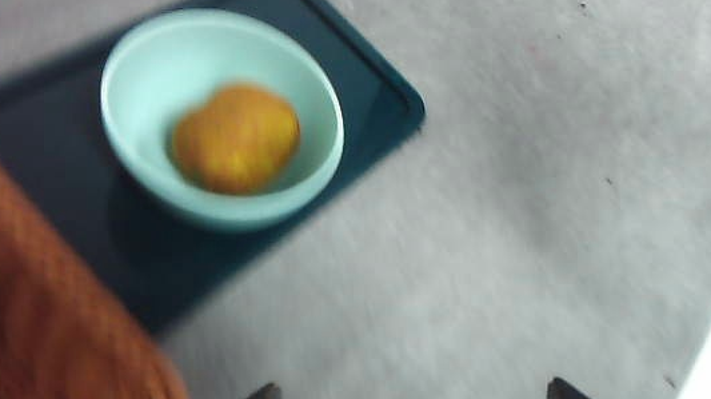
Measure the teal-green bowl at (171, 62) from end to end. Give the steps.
Actual span ≈ 12.8 cm
Opposite edges: (134, 28), (308, 202)
Span in pixels = √((308 − 134)² + (202 − 28)²) = 246 px
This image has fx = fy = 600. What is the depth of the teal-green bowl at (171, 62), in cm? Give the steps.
Depth = focal length × actual span ÷ span in pixels = 600 × 12.8 ÷ 246 = 31.2 cm
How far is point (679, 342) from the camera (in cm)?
44.6
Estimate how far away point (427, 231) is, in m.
0.41
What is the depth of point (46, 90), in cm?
34.7
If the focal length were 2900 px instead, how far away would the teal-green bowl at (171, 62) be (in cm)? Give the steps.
Depth = focal length × actual span ÷ span in pixels = 2900 × 12.8 ÷ 246 = 150.9 cm
